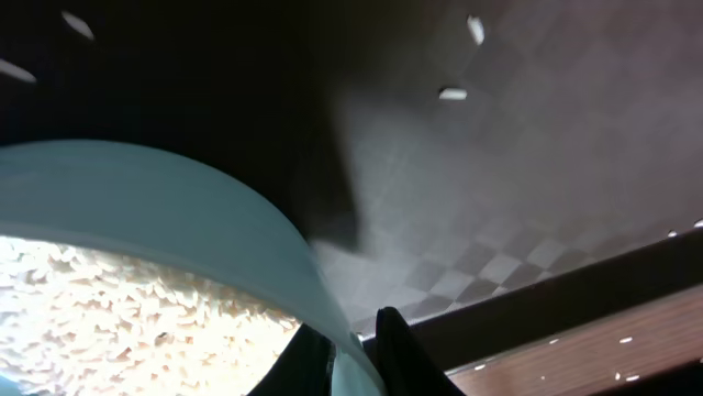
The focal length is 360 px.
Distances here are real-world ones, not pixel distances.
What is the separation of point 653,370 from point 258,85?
0.825 feet

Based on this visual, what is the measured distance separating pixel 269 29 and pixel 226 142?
27 millimetres

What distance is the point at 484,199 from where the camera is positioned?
0.350 feet

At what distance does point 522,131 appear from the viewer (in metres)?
0.10

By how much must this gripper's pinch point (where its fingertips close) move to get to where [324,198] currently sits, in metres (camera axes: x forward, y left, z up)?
(0.001, 0.007, 0.034)

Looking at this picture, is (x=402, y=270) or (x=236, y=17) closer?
(x=236, y=17)

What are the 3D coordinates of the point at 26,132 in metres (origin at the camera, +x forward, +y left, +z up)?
(0.074, 0.069, 0.014)

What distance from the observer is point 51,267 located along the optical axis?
83mm

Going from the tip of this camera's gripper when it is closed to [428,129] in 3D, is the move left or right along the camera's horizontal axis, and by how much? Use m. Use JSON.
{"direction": "right", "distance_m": 0.020}

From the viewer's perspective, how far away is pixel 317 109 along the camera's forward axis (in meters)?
0.08

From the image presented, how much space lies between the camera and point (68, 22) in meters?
0.07

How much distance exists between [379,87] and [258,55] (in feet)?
0.09

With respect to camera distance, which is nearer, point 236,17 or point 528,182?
point 236,17

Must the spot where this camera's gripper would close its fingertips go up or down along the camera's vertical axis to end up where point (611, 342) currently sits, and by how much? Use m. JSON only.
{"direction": "down", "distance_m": 0.036}

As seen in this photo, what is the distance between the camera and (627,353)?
181 mm

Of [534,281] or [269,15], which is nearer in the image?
[269,15]

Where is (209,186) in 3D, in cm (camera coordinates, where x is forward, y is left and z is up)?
(7.4, 3.0, 0.3)

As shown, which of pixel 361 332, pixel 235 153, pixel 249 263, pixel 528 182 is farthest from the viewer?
pixel 361 332

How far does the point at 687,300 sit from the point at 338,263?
0.17 m

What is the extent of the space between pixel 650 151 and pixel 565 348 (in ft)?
0.34

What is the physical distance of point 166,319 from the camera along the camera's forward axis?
95 millimetres

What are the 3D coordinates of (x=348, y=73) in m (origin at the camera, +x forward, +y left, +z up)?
(0.080, 0.001, 0.028)

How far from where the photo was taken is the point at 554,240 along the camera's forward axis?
12.2 cm

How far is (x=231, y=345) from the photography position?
104 mm

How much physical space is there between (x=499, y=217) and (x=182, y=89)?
94 mm

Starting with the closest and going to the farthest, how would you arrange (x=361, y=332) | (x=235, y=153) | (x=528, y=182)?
(x=235, y=153), (x=528, y=182), (x=361, y=332)

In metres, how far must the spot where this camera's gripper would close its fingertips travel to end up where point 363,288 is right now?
0.02
